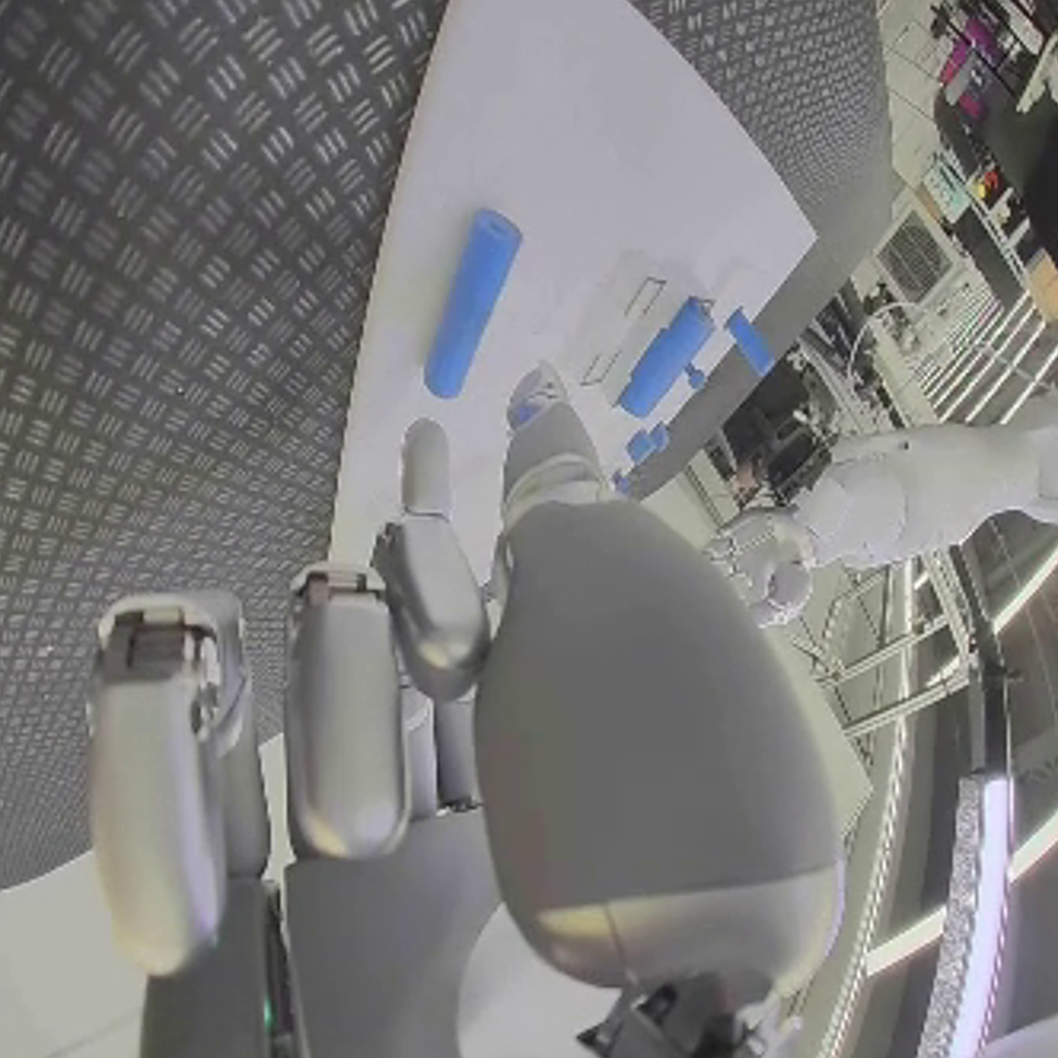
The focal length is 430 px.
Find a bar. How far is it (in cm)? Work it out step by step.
Pixel: (470, 304)
Edge pixels: (440, 397), (501, 216)
Size in pixels = sqrt((501 - 440)**2 + (397 - 216)**2) = 191 px
Real size ~ 5.0 cm
Distance = focal length * real size / size in pixels = 430 * 5.0 / 191 = 11.3 cm
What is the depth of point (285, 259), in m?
0.088
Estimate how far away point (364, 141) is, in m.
0.078
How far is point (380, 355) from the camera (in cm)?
13.0
